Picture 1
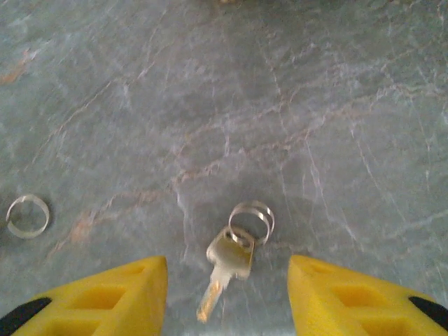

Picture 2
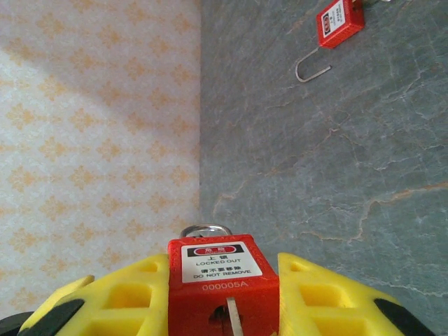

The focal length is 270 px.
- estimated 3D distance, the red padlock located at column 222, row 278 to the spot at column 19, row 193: 70.7 centimeters
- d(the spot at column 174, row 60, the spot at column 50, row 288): 65.8 centimeters
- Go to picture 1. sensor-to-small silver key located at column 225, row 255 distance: 13.8 centimeters
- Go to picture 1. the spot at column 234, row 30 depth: 13.8 centimeters
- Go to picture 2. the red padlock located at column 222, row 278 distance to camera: 8.7 centimeters
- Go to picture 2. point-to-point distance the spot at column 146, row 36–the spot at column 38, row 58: 26.0 centimeters
